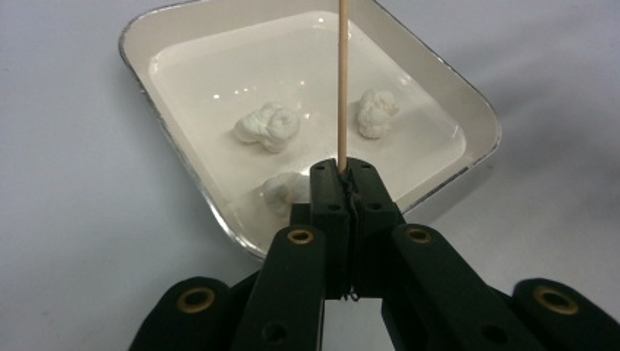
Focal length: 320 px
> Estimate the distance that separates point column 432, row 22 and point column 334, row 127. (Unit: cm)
Around 13.9 centimeters.
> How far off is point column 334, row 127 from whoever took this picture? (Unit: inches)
Around 6.4 inches.
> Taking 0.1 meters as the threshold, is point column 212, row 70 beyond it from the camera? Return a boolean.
True
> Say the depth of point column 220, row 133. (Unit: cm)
Around 14.9 centimeters.
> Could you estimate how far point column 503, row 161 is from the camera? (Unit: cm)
Around 17.5 centimeters.
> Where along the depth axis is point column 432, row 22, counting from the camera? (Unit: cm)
Around 23.5 centimeters.
